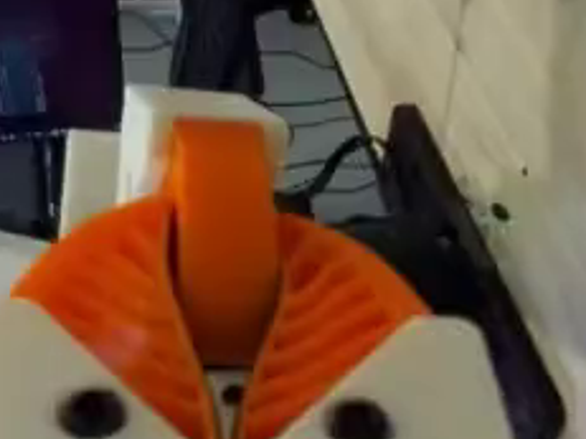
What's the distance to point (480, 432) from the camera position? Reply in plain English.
The depth is 5.6 in.

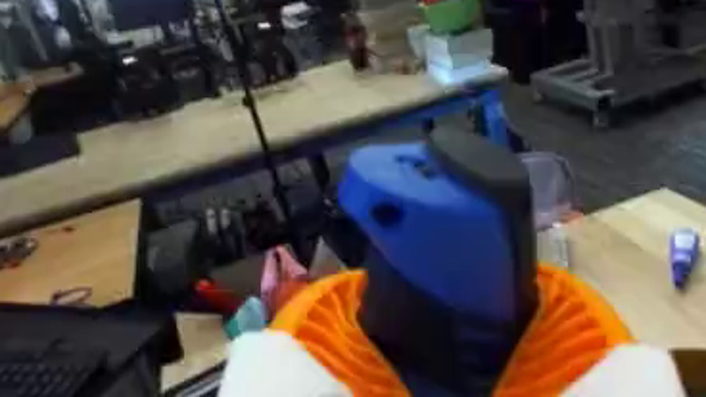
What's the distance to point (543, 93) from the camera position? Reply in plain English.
The depth is 164.5 in.

